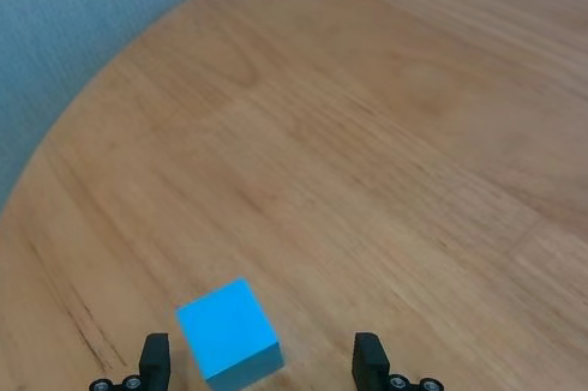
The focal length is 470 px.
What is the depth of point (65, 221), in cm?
25.4
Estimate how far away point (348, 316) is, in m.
0.20
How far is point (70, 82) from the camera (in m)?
0.38
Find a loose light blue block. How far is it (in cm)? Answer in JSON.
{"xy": [229, 335], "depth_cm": 17.2}
